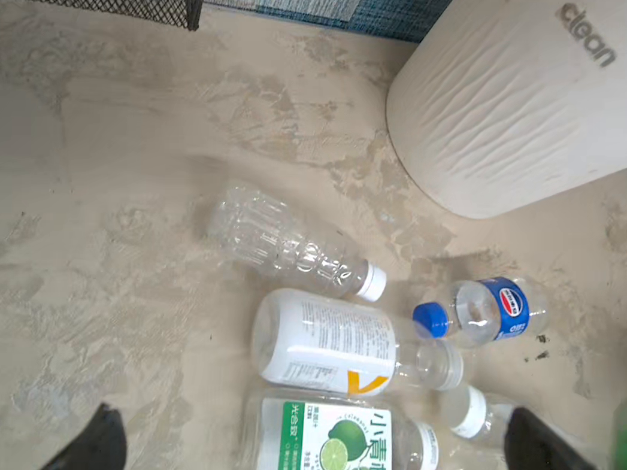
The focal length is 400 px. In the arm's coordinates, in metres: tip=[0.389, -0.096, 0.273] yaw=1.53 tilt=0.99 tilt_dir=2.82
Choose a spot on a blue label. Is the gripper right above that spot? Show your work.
Blue label: pixel (511, 299)
Going straight down, the gripper lands at: (187, 418)
Gap right in the image ~ 0.293 m
Gap up in the image ~ 0.098 m
Image right, in the arm's axes = (cos(yaw), sin(yaw)) = (cos(1.53), sin(1.53)) = (0.041, 0.999)
Image up, in the arm's axes = (-sin(yaw), cos(yaw)) = (-0.999, 0.041)
Move = gap right * image right + gap up * image up = 0.293 * (0.041, 0.999) + 0.098 * (-0.999, 0.041) = (-0.086, 0.297) m
New position = tip + move = (0.389, -0.096) + (-0.086, 0.297) = (0.303, 0.201) m
Distance to move = sqrt((-0.086)**2 + 0.297**2) = 0.309 m
Lined up (within 0.02 m)? 0.309 >= 0.02, so no
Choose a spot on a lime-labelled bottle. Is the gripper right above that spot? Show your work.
Lime-labelled bottle: pixel (323, 443)
Going straight down, the gripper lands at: (187, 418)
Gap right in the image ~ 0.095 m
Gap up in the image ~ -0.016 m
Image right, in the arm's axes = (cos(yaw), sin(yaw)) = (cos(1.53), sin(1.53)) = (0.041, 0.999)
Image up, in the arm's axes = (-sin(yaw), cos(yaw)) = (-0.999, 0.041)
Move = gap right * image right + gap up * image up = 0.095 * (0.041, 0.999) + (-0.016) * (-0.999, 0.041) = (0.020, 0.094) m
New position = tip + move = (0.389, -0.096) + (0.020, 0.094) = (0.409, -0.002) m
Distance to move = sqrt(0.020**2 + 0.094**2) = 0.096 m
Lined up (within 0.02 m)? 0.096 >= 0.02, so no
